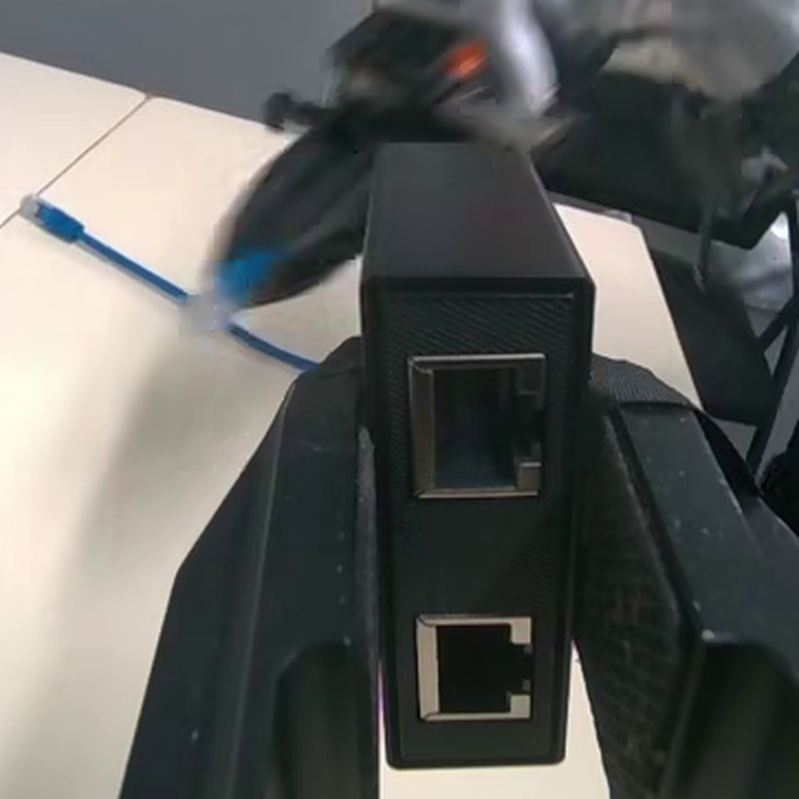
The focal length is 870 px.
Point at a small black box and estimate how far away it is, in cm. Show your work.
Pixel: (474, 282)
Edges: (375, 454), (577, 454)
Apparent size = 577 - 375 = 202 px
Real size ≈ 1.8 cm
Distance from the camera = focal length * real size / apparent size = 870 * 1.8 / 202 = 7.8 cm
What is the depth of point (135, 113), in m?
0.59
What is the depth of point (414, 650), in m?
0.08
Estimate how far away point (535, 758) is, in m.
0.09
